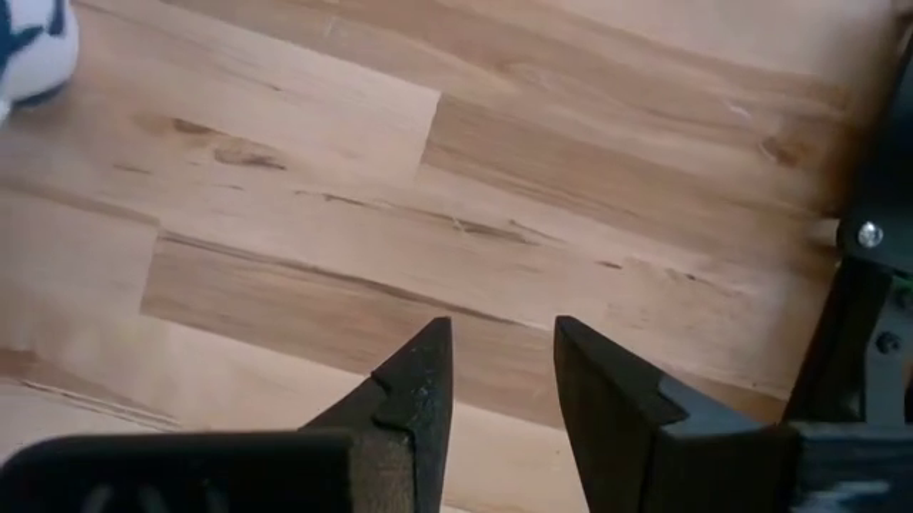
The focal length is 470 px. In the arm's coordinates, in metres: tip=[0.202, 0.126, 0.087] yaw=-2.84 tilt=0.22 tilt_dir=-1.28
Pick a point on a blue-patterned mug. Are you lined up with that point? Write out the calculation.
Blue-patterned mug: pixel (39, 30)
Where the gripper would land: (487, 267)
Gap right in the image ≈ -0.165 m
Gap up in the image ≈ 0.091 m
Image right, in the arm's axes = (cos(yaw), sin(yaw)) = (cos(-2.84), sin(-2.84)) = (-0.955, -0.297)
Image up, in the arm's axes = (-sin(yaw), cos(yaw)) = (0.297, -0.955)
Move = gap right × image right + gap up × image up = -0.165 × (-0.955, -0.297) + 0.091 × (0.297, -0.955) = (0.185, -0.038) m
Goal = tip + move = (0.202, 0.126) + (0.185, -0.038) = (0.387, 0.088) m
Length of the move = √(0.185² + (-0.038)²) = 0.189 m
Lined up (within 0.02 m)? 0.189 ≥ 0.02, so no
